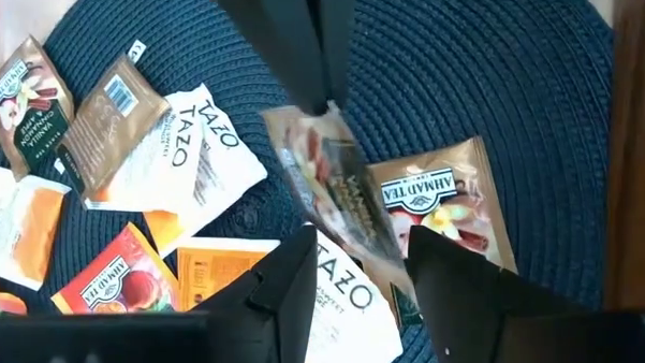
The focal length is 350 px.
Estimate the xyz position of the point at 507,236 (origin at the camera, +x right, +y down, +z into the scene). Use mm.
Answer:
(81, 24, 149)

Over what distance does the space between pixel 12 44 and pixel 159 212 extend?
0.182 meters

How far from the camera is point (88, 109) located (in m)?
0.218

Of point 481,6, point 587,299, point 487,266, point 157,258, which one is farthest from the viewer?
point 157,258

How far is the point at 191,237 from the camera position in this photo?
191 millimetres

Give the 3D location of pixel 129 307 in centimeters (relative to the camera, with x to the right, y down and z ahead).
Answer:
(-10.8, 7.1, 19.9)

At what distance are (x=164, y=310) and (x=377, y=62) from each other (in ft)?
0.573

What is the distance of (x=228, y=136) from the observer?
189 millimetres

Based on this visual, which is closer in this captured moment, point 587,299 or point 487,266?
point 487,266

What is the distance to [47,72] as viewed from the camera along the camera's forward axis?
23.5 cm

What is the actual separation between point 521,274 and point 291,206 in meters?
0.111

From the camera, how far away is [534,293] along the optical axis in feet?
0.204

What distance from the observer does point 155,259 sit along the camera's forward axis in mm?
200

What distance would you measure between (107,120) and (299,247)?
0.179 m

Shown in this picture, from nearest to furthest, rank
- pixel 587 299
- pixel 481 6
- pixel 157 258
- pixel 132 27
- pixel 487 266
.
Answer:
1. pixel 487 266
2. pixel 587 299
3. pixel 481 6
4. pixel 157 258
5. pixel 132 27

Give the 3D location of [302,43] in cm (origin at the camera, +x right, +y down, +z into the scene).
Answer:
(-0.5, -3.3, 8.4)

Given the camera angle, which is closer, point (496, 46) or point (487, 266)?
point (487, 266)

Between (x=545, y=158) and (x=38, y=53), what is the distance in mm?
313

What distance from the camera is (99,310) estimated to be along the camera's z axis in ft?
0.669

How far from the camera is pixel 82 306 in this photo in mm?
208

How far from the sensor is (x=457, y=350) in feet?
0.243

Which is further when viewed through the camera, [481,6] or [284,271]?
[481,6]
